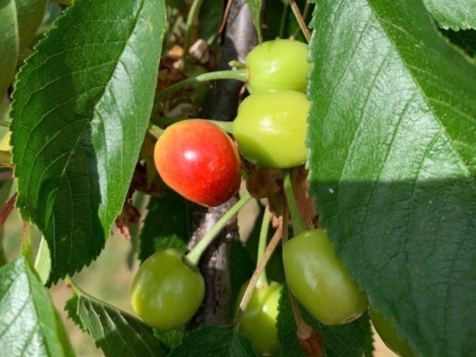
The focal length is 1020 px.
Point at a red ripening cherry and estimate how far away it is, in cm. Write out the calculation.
Location: (199, 162)
Opposite edges: (165, 130), (233, 195)
Size in the image = sqrt((233 - 165)^2 + (195 - 130)^2) = 94 px
Physical size ≈ 1.8 cm
Depth = focal length * physical size / size in the image = 1020 * 1.8 / 94 = 19.5 cm
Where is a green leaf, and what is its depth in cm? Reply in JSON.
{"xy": [85, 119], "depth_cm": 20.2}
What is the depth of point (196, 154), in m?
0.196
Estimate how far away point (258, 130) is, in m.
0.197
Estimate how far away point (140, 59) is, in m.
0.204
